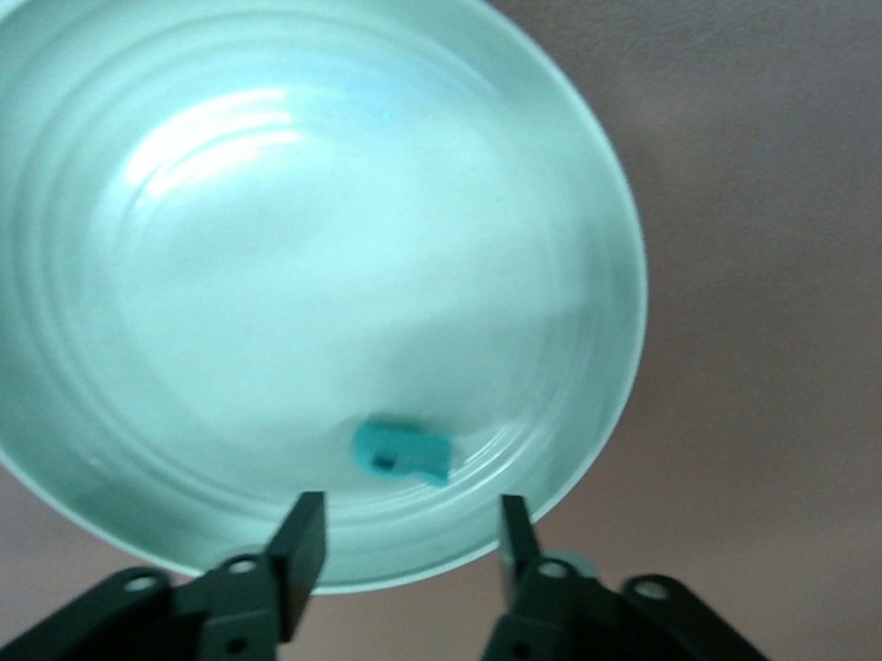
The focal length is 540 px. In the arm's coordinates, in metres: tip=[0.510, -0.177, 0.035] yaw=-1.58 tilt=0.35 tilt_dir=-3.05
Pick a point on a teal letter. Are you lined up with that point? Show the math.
Teal letter: pixel (401, 452)
Where the gripper would land: (412, 484)
Offset right in the image ≈ -0.003 m
Offset up in the image ≈ 0.011 m
Image right, in the arm's axes = (cos(yaw), sin(yaw)) = (cos(-1.58), sin(-1.58)) = (-0.009, -1.000)
Image up, in the arm's axes = (-sin(yaw), cos(yaw)) = (1.000, -0.009)
Move = offset right * image right + offset up * image up = -0.003 * (-0.009, -1.000) + 0.011 * (1.000, -0.009) = (0.011, 0.003) m
Target = tip + move = (0.510, -0.177) + (0.011, 0.003) = (0.521, -0.174) m
Distance to move = sqrt(0.011^2 + 0.003^2) = 0.011 m
Lined up (within 0.02 m)? 0.011 < 0.02, so yes
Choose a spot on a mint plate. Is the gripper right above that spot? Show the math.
Mint plate: pixel (580, 179)
Where the gripper would land: (412, 484)
Offset right in the image ≈ 0.049 m
Offset up in the image ≈ 0.102 m
Image right, in the arm's axes = (cos(yaw), sin(yaw)) = (cos(-1.58), sin(-1.58)) = (-0.009, -1.000)
Image up, in the arm's axes = (-sin(yaw), cos(yaw)) = (1.000, -0.009)
Move = offset right * image right + offset up * image up = 0.049 * (-0.009, -1.000) + 0.102 * (1.000, -0.009) = (0.102, -0.050) m
Target = tip + move = (0.510, -0.177) + (0.102, -0.050) = (0.612, -0.227) m
Distance to move = sqrt(0.102^2 + (-0.050)^2) = 0.114 m
Lined up (within 0.02 m)? 0.114 >= 0.02, so no
